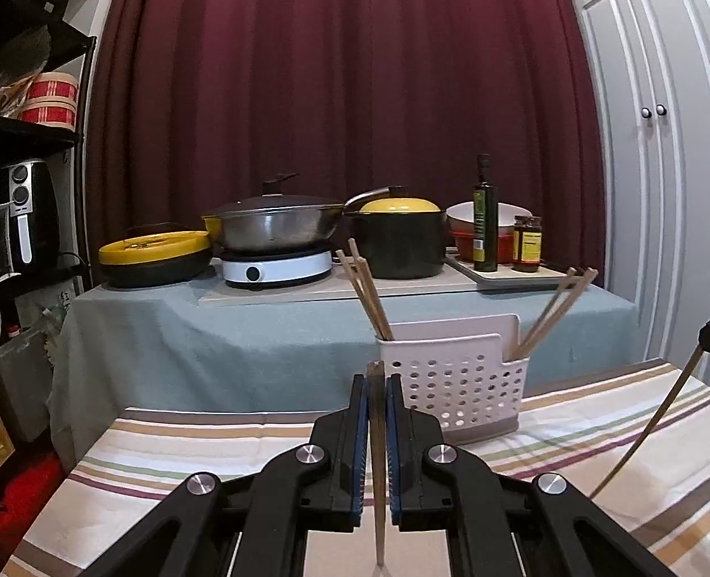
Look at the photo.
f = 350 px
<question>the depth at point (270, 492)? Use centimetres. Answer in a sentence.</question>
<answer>The depth is 6.2 centimetres.</answer>
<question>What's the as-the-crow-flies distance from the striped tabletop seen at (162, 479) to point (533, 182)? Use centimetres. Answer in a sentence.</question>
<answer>It's about 128.2 centimetres.</answer>
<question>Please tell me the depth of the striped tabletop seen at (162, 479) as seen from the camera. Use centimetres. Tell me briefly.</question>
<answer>Estimated at 33.4 centimetres.</answer>
